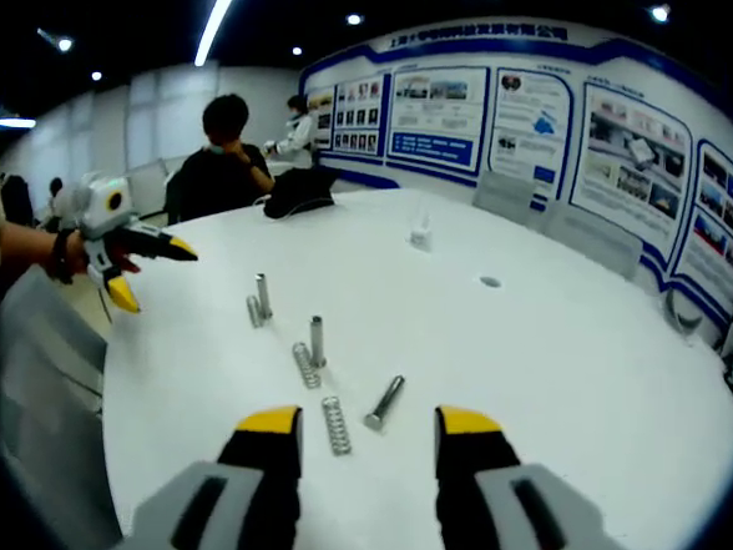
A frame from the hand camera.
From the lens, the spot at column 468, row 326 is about 323 mm away.
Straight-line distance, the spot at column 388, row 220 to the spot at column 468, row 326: 441 mm.
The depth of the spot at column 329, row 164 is 3764 mm.
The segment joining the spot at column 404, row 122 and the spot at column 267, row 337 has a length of 2821 mm.
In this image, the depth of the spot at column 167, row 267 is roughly 399 mm.
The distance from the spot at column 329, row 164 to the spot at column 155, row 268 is 3778 mm.
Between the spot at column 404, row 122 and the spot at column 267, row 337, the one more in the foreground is the spot at column 267, row 337.
